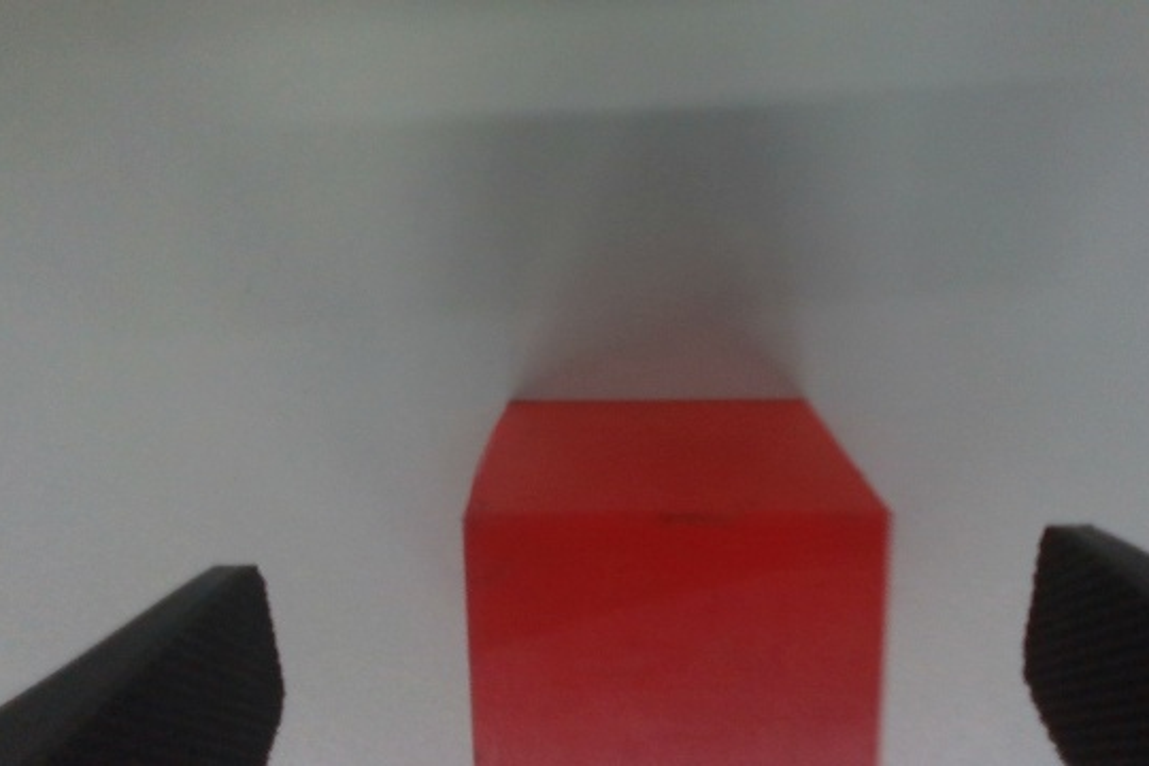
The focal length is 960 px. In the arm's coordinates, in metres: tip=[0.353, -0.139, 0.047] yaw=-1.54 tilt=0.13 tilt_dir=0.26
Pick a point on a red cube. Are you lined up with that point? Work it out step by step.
Red cube: at (671, 575)
Where the gripper would land: (649, 619)
Gap right in the picture ≈ 0.002 m
Gap up in the picture ≈ 0.010 m
Picture right, in the arm's axes = (cos(yaw), sin(yaw)) = (cos(-1.54), sin(-1.54)) = (0.031, -1.000)
Picture up, in the arm's axes = (-sin(yaw), cos(yaw)) = (1.000, 0.031)
Move = gap right * picture right + gap up * picture up = 0.002 * (0.031, -1.000) + 0.010 * (1.000, 0.031) = (0.010, -0.002) m
New position = tip + move = (0.353, -0.139) + (0.010, -0.002) = (0.363, -0.141) m
Length of the move = sqrt(0.010^2 + (-0.002)^2) = 0.010 m
Lined up (within 0.02 m)? 0.010 < 0.02, so yes
